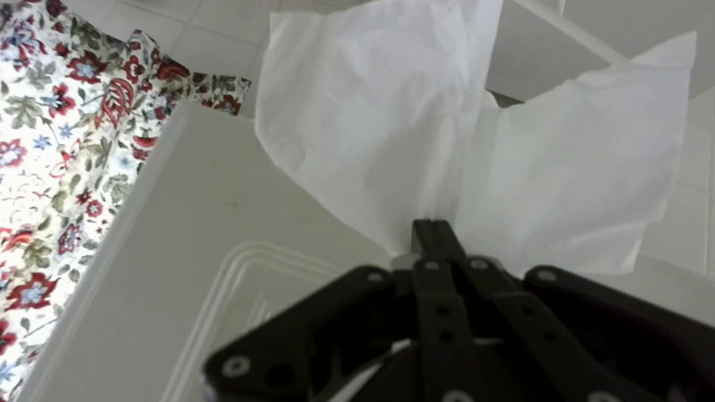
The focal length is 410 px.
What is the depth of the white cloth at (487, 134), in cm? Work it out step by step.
Physical size ≈ 17.1 cm
Edge pixels: (256, 95), (676, 166)
Size in pixels = sqrt((676 - 256)^2 + (166 - 95)^2) = 426 px
Distance = focal length * physical size / size in pixels = 410 * 17.1 / 426 = 16.5 cm
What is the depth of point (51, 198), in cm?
47.7
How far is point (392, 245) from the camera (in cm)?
16.9
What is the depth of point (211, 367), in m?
0.09
